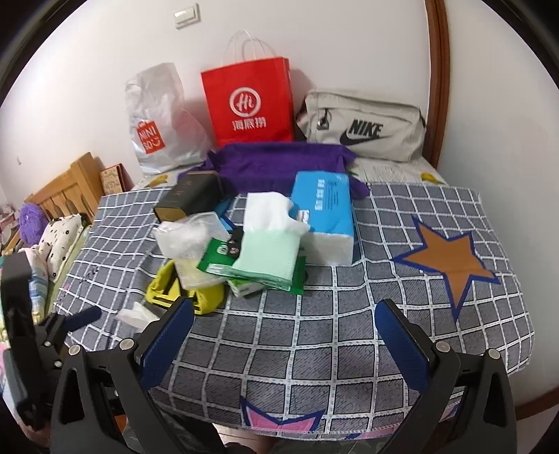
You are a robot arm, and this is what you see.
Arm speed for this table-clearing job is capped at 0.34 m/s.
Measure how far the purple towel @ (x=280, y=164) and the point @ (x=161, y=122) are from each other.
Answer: 348 mm.
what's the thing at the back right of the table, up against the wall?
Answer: It's a whitish bag with a black Nike swoosh on it.
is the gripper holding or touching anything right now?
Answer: No, nothing
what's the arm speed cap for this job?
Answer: The arm speed is capped at 0.34 m/s.
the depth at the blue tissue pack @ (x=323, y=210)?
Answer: 270 mm.
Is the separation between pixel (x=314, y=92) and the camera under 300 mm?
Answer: No.
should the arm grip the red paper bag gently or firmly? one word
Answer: Gently
